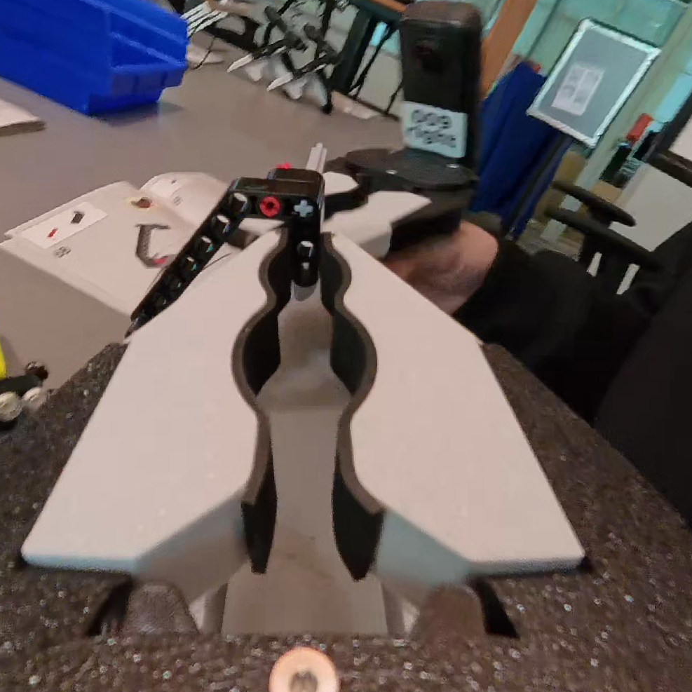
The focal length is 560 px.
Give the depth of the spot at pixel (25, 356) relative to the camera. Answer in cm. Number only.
23.8
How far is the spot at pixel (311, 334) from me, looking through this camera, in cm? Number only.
36.2
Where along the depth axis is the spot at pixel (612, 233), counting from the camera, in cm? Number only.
111.1
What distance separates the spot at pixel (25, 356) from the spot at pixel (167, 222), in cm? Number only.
16.1
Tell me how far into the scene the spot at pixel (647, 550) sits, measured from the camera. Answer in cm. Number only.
7.0
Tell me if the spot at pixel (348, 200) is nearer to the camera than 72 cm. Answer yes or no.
yes
